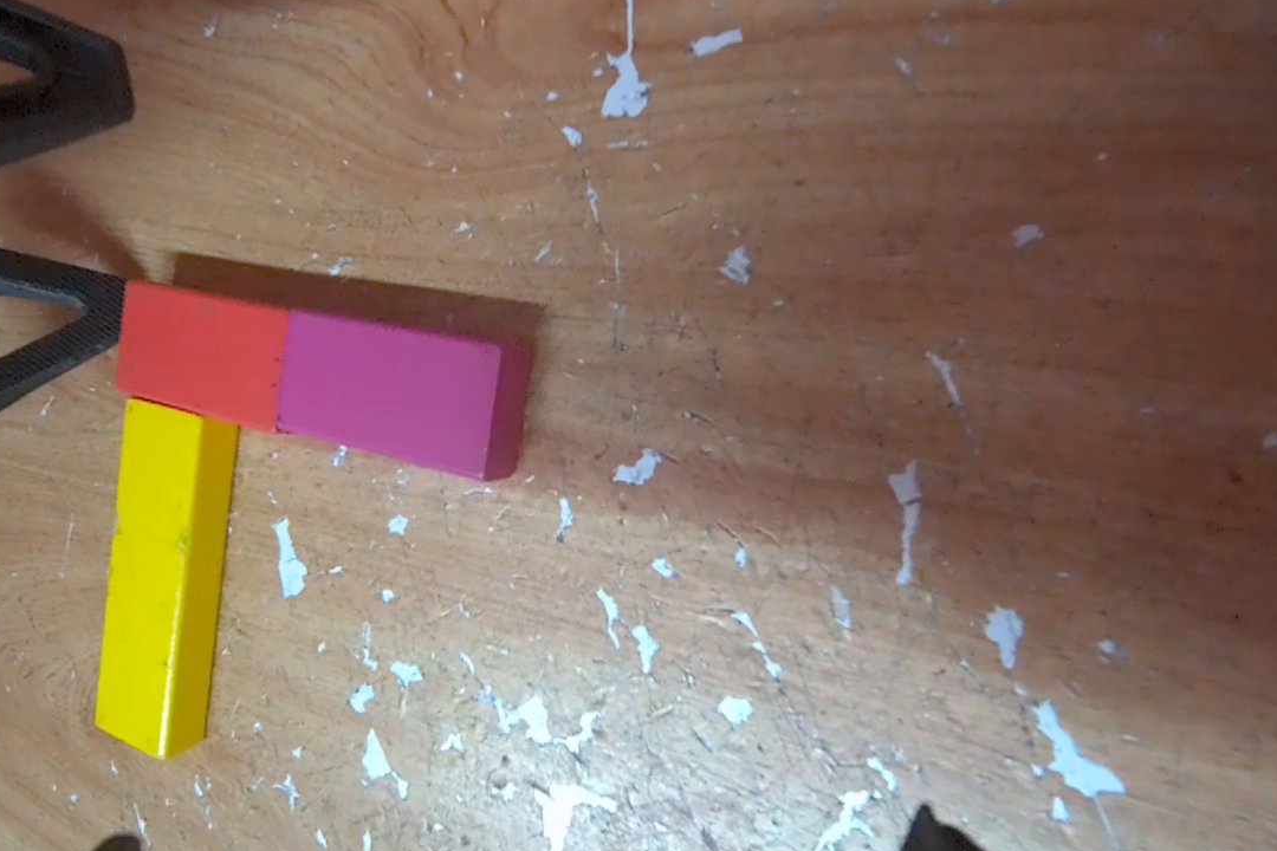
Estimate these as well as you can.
<question>Is the breadth of the long yellow block at column 179, row 450 smaller than 5 cm?</question>
<answer>yes</answer>
<question>Longest visible extent of the long yellow block at column 179, row 450? Answer in a sentence.</question>
<answer>It's 9.0 cm long.</answer>
<question>Which of these is closer to the viewer: the long yellow block at column 179, row 450 or the magenta block at column 415, row 396? Answer in a sentence.</question>
<answer>I'd say the magenta block.</answer>
